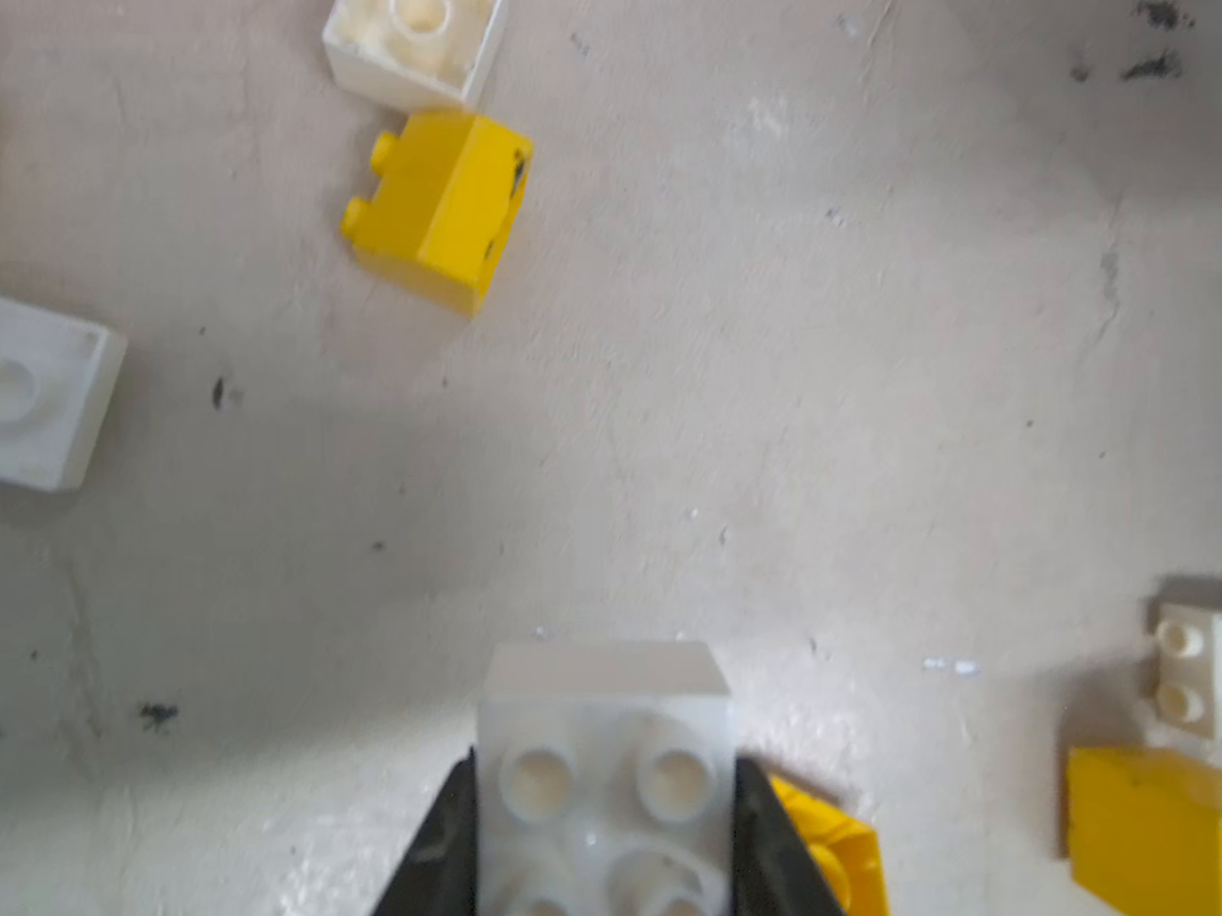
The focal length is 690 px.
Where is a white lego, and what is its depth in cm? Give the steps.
Location: (601, 824)
Endpoints: (478, 808), (733, 807)
Span in the image = √((733 - 478)² + (808 - 807)²) = 255 px
Real span ≈ 3.1 cm
Depth = focal length · real span / span in the image = 690 · 3.1 / 255 = 8.4 cm
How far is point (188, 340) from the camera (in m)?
0.155
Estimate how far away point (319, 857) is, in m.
0.151
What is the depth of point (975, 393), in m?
0.192
